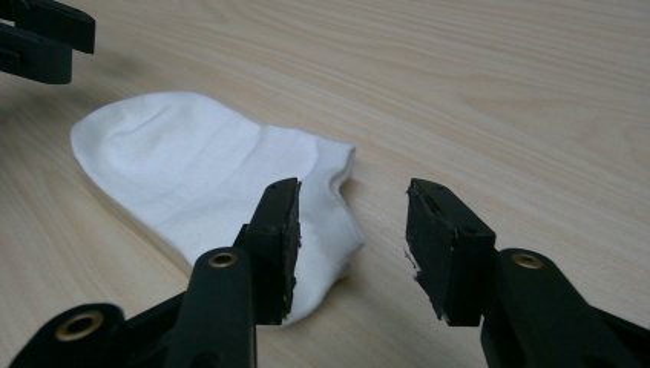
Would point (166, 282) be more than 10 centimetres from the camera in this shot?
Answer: yes
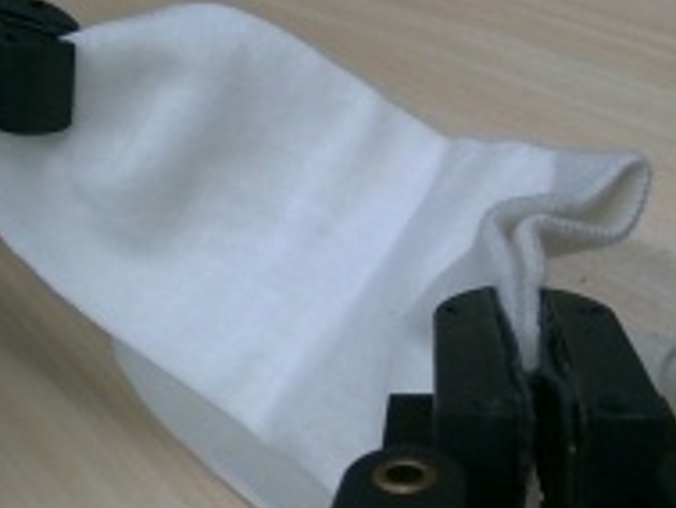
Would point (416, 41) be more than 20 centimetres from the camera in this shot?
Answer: yes
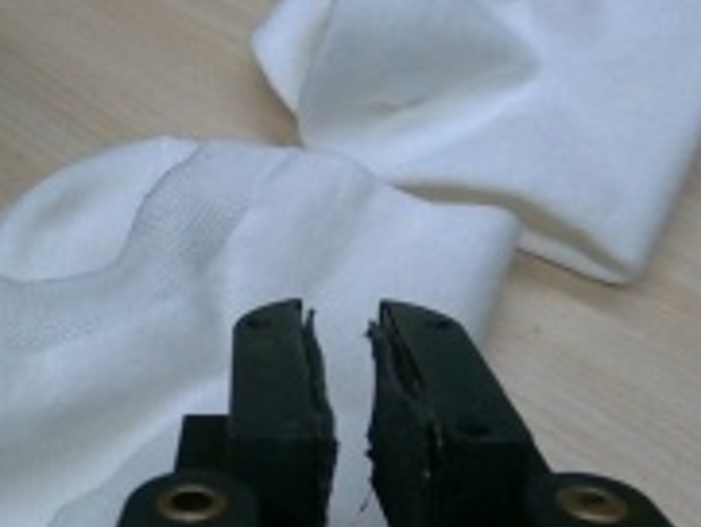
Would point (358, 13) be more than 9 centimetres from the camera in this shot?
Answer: yes
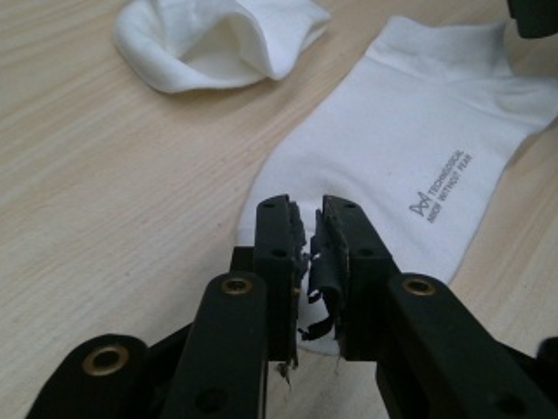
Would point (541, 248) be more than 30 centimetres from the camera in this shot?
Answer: no
